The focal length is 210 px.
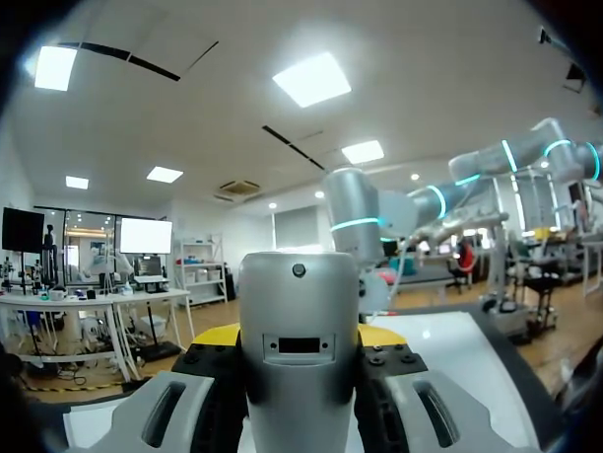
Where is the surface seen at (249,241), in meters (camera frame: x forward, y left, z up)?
(5.933, 1.502, -0.424)

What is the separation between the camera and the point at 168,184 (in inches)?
141.06

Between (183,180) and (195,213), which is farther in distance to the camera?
(195,213)

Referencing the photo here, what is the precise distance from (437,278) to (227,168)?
136.26 inches

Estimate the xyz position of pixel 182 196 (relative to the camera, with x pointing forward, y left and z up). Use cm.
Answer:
(443.0, 285.8, 74.0)

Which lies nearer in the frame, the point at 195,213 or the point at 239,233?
the point at 195,213

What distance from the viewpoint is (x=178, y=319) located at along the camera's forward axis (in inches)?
117.13

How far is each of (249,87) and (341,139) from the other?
1.61 m

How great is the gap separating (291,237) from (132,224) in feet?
14.47

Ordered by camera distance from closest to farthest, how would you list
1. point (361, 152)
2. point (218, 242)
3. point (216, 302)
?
point (361, 152) → point (216, 302) → point (218, 242)

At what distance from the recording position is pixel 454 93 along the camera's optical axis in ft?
5.15

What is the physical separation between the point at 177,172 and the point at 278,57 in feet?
8.97

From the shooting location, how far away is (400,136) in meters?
2.73

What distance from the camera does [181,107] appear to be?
1.75m

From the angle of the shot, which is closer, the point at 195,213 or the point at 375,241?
the point at 375,241

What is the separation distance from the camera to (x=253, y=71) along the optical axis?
151.8 centimetres

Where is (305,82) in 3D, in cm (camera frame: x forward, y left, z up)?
(165.1, -3.9, 137.7)

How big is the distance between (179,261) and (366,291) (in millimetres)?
4685

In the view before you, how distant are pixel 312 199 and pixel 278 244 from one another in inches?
64.20

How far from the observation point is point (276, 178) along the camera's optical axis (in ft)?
13.58

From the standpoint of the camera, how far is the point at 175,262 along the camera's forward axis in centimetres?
411.7

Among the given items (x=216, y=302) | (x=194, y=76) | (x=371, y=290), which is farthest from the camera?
(x=216, y=302)

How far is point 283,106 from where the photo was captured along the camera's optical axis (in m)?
2.08
